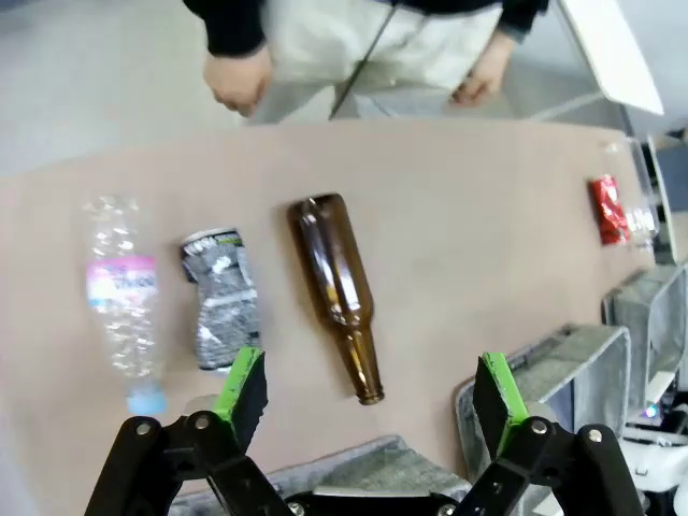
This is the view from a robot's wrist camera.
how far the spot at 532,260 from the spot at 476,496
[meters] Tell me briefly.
I'd say 0.502m.
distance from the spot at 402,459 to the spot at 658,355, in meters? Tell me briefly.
They're about 0.758m apart.
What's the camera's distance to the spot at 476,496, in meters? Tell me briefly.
I'd say 0.073m.
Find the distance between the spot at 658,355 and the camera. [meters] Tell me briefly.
About 0.683m.
